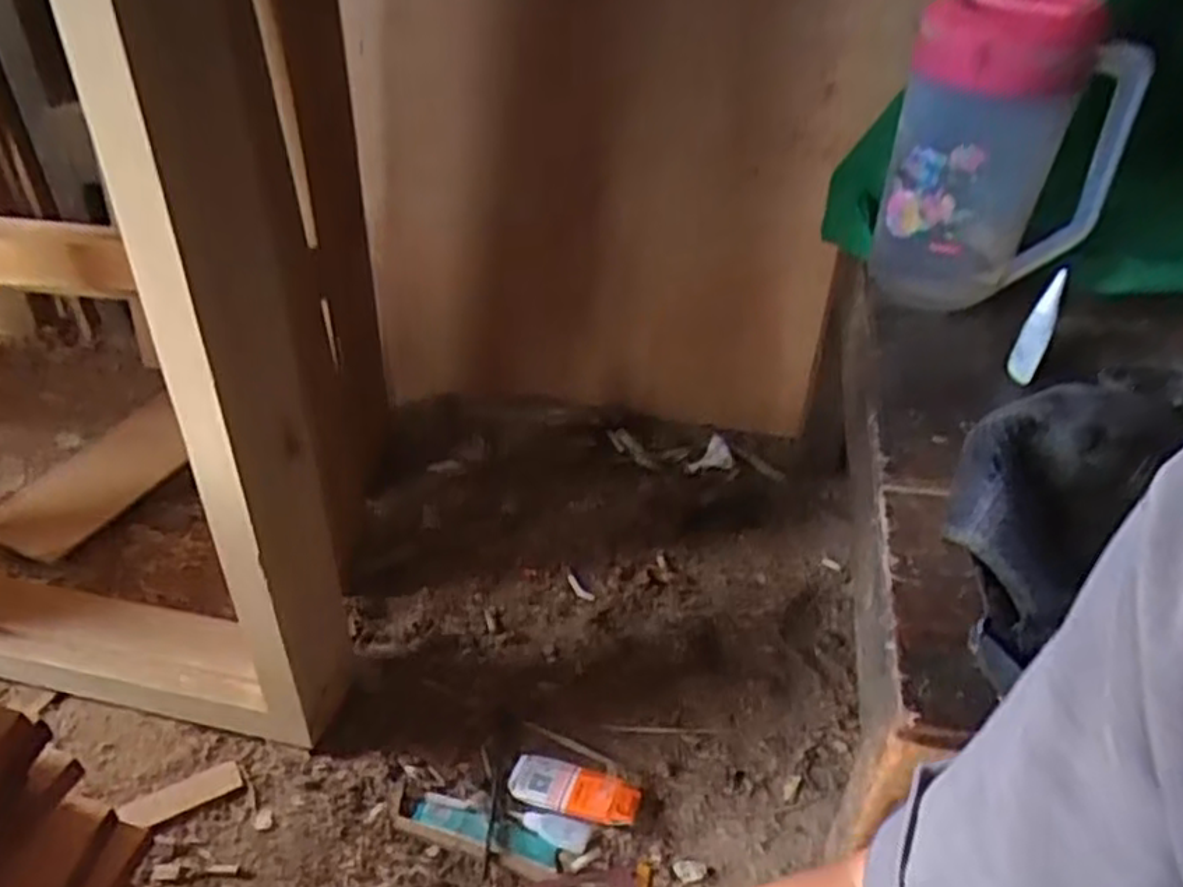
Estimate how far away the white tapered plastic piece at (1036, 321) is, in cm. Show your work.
Endpoints: (1068, 268), (1013, 382)
Actual size ≈ 10.2 cm
Apparent size = √((1068 - 1013)² + (382 - 268)²) = 127 px
Focal length ≈ 910 px
Distance from the camera = focal length × actual size / apparent size = 910 × 10.2 / 127 = 73.1 cm
